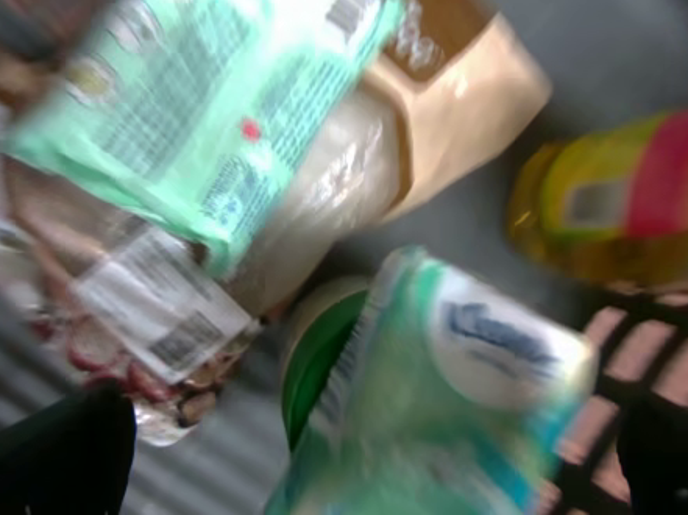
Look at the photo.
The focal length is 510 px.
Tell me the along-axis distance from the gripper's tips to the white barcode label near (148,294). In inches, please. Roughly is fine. 3
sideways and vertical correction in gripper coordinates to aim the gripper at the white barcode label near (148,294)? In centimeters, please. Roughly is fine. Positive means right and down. (-7, 2)
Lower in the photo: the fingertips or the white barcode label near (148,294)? the fingertips
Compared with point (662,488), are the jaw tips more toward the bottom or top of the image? top
